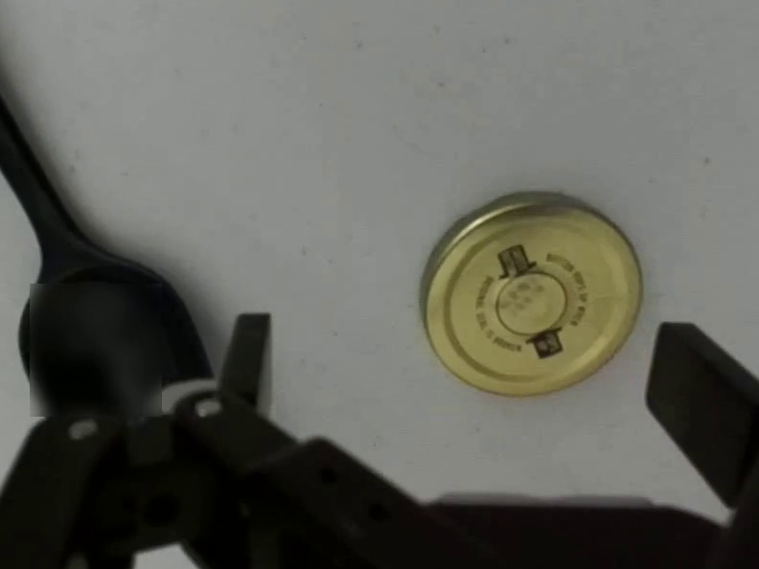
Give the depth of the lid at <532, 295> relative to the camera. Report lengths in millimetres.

220 millimetres

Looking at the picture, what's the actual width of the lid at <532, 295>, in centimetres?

6.9 centimetres

